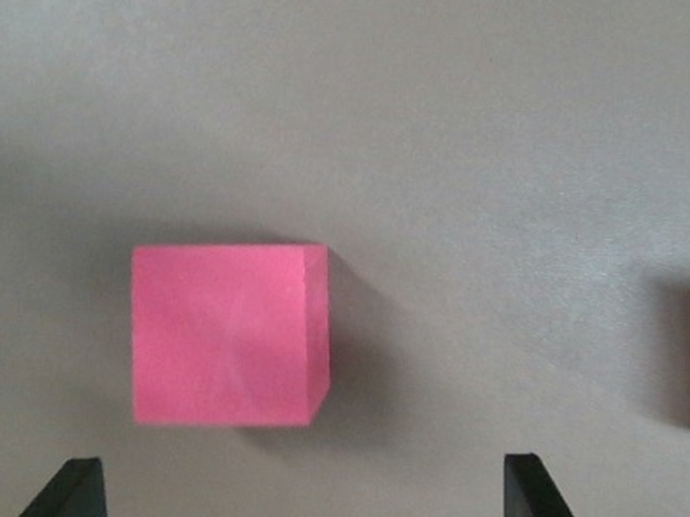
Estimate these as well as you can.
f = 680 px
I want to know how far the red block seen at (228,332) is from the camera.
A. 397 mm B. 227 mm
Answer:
B
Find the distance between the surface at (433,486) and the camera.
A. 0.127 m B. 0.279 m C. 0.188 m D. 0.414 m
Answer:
B
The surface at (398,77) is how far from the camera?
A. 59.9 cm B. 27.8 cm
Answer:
B
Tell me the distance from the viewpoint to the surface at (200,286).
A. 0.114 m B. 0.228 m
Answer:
B
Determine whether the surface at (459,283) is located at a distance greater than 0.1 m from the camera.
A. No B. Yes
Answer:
B
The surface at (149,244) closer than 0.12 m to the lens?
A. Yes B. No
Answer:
B
